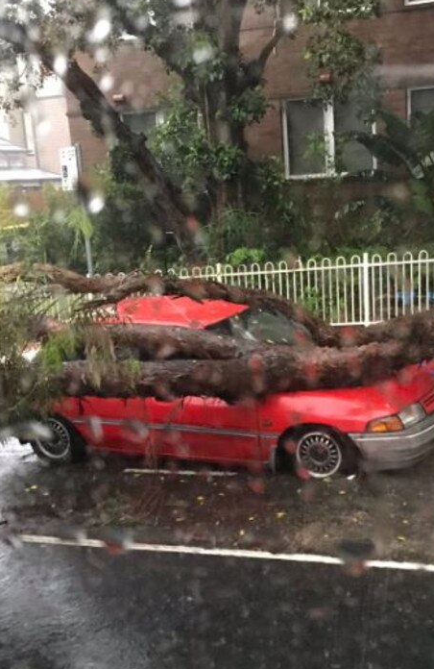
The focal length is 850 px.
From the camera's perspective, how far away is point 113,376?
20.7 feet

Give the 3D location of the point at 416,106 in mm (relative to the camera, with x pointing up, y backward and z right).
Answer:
(4398, -16797, 3851)

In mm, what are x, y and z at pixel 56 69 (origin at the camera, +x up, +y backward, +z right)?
(4113, -13470, -2509)

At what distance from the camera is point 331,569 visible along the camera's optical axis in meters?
5.44

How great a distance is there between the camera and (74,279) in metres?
6.12

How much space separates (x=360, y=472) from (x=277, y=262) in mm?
6883

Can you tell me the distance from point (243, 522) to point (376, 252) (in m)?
7.81

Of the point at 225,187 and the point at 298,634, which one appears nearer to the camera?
the point at 298,634

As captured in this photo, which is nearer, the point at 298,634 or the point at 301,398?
the point at 298,634

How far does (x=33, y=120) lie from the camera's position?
59.1 feet

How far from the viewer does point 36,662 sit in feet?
14.8

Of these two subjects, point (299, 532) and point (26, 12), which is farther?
point (26, 12)

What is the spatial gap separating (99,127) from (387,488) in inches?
388

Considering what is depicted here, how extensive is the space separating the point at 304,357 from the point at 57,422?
2.63 metres

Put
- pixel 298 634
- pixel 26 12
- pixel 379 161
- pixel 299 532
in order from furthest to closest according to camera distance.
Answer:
pixel 379 161 → pixel 26 12 → pixel 299 532 → pixel 298 634

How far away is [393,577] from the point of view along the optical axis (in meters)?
5.26

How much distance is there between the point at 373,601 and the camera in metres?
4.94

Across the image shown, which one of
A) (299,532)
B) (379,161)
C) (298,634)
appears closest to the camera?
(298,634)

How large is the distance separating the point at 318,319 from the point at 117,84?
11674 mm

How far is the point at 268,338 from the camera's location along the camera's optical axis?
7.51 m

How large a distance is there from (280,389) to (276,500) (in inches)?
34.7

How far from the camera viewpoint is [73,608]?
5.14 metres

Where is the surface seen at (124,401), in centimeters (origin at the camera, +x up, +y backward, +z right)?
(-58, -733, -80)
